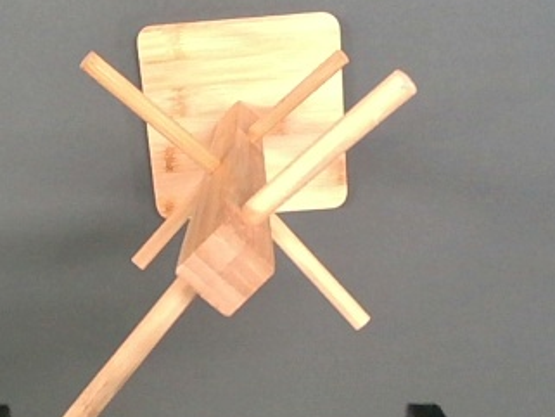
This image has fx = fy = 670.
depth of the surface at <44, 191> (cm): 57
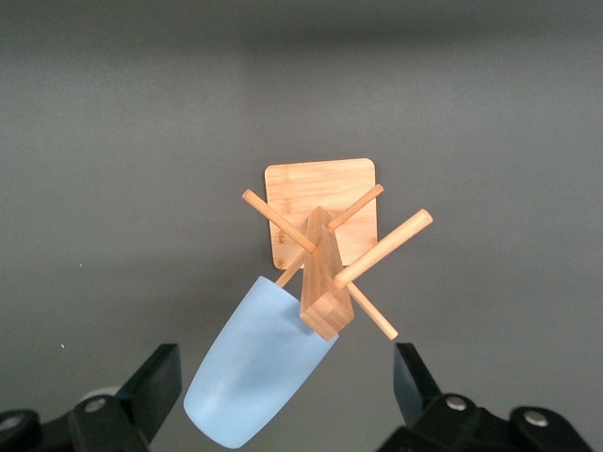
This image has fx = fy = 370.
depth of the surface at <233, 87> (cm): 53
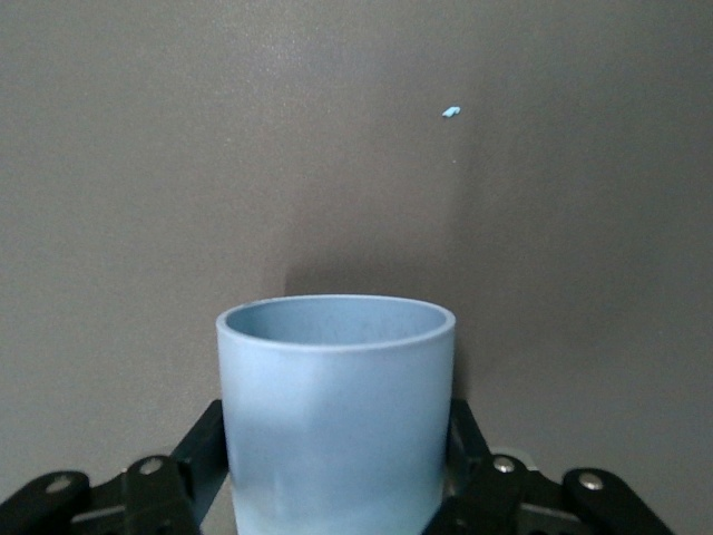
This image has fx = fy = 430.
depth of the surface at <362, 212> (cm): 18
